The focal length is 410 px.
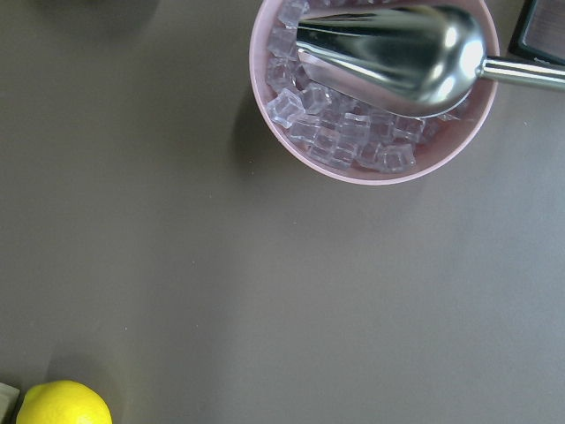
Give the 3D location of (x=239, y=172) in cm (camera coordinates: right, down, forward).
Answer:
(-4.5, -3.9, 41.6)

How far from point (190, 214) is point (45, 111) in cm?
17.9

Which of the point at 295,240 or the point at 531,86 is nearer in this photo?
the point at 531,86

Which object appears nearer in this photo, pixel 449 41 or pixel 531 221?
pixel 449 41

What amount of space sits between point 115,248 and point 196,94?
17.7 cm

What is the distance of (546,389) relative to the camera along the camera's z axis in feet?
1.382

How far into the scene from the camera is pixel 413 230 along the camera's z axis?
42.0 centimetres

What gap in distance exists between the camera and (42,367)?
0.409 meters

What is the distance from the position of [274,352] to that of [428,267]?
0.591 feet

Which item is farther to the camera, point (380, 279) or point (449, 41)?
point (380, 279)

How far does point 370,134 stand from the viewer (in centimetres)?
36.3

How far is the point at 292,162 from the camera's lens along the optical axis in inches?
16.46

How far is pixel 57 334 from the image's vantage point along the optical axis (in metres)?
0.410

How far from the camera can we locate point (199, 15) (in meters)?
0.417

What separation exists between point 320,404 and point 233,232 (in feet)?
0.641

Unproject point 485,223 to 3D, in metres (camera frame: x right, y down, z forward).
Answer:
(0.209, 0.013, 0.422)

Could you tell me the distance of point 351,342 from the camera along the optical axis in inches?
16.42

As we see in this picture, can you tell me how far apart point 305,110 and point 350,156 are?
0.058m

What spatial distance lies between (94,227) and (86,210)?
1.9cm

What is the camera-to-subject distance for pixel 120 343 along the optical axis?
41.1cm

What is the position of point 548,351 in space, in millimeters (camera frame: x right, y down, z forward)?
(275, 146, 422)
